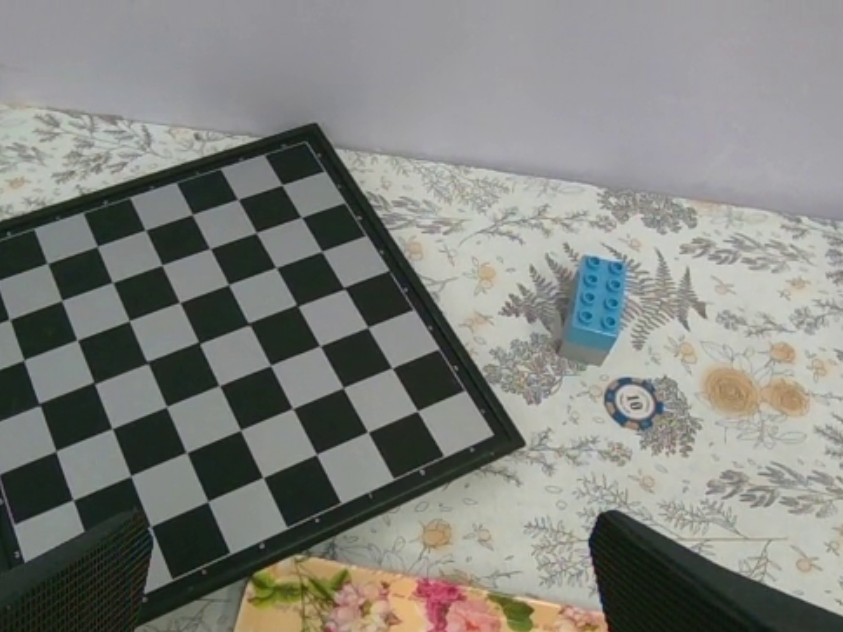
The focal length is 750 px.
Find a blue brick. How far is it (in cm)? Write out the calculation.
Pixel: (594, 322)
Edges: (583, 361), (608, 260)
Size in pixels = sqrt((608 - 583)^2 + (361 - 260)^2) = 104 px
Physical size: about 7.3 cm
Depth = focal length * physical size / size in pixels = 750 * 7.3 / 104 = 52.6 cm
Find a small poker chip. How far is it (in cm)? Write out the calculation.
Pixel: (629, 399)
Edges: (605, 403), (662, 403)
Size in pixels = 662 - 605 = 57 px
Physical size: about 4.0 cm
Depth = focal length * physical size / size in pixels = 750 * 4.0 / 57 = 52.6 cm
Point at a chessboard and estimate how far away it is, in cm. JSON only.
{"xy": [209, 373], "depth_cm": 48.4}
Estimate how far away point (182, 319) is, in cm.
50.2
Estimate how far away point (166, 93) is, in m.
0.58
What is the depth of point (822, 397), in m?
0.53
